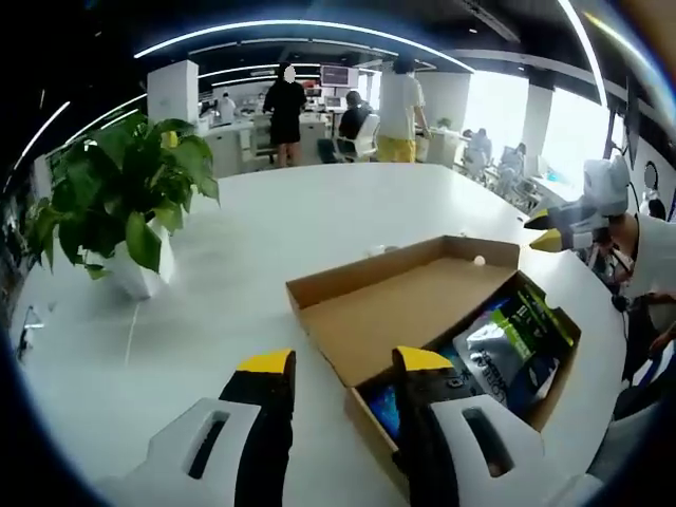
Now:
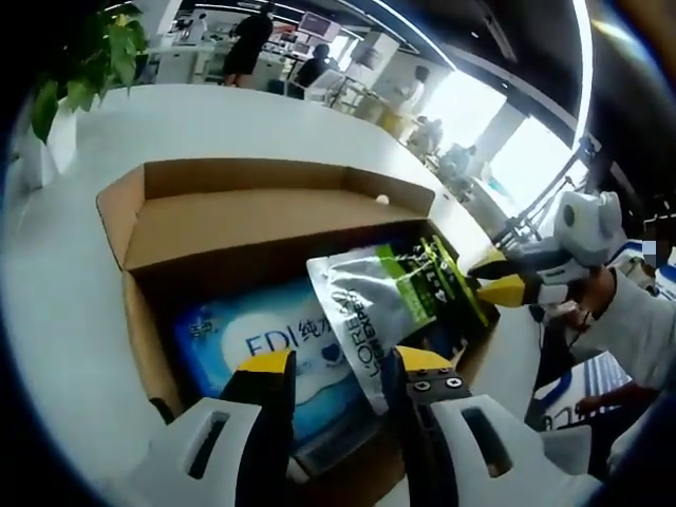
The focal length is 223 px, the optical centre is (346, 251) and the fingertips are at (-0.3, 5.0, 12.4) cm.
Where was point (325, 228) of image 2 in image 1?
[458, 315]
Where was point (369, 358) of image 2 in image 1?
[498, 391]
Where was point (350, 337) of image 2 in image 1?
[486, 380]
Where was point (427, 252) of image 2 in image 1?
[523, 302]
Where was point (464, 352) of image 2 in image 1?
[557, 369]
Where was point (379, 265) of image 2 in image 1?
[495, 325]
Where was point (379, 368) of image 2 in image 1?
[504, 395]
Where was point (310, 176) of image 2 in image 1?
[417, 256]
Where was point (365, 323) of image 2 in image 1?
[494, 369]
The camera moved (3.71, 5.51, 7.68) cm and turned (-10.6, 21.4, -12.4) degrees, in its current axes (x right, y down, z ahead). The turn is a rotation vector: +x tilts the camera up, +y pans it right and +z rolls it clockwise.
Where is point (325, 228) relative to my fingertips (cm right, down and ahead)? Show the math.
In image 1: (458, 315)
Lens distortion: too large to triangulate
Estimated depth ≈ 15.9 cm
Right of the camera = (x - centre x) · depth / focal length = (325 - 346) · 15.9 / 223 = -1.5 cm
Down from the camera = (y - centre y) · depth / focal length = (228 - 251) · 15.9 / 223 = -1.6 cm
From the fingertips = (right, down, depth) - fingertips = (-1.5, -1.6, 15.9) - (-0.3, 5.0, 12.4) = (-1.2, -6.6, 3.5) cm
Would the fingertips close on that exact spot? no
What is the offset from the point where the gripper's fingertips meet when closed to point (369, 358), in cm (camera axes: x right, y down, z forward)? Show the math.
In image 1: (498, 391)
Lens distortion: too large to triangulate
Estimated depth ≈ 13.4 cm
Right of the camera ≈ 1.5 cm
Down from the camera ≈ 7.0 cm
From the fingertips = (right, down, depth) - fingertips = (1.5, 7.0, 13.4) - (-0.3, 5.0, 12.4) = (1.8, 2.0, 1.0) cm
Would the fingertips close on that exact spot? no
